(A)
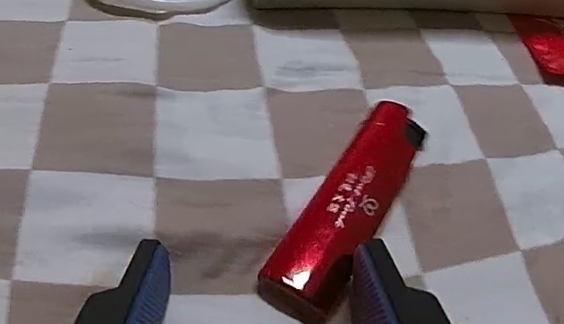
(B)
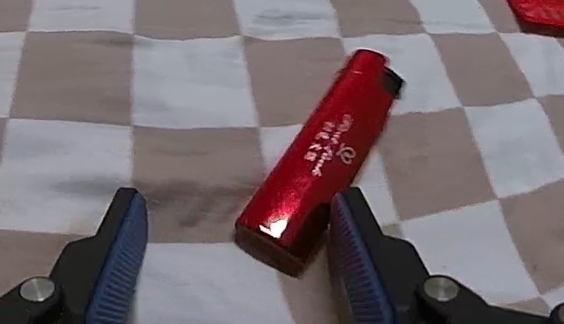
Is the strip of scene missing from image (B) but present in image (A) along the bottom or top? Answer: top
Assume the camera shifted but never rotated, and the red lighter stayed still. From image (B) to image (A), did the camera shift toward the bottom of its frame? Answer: no
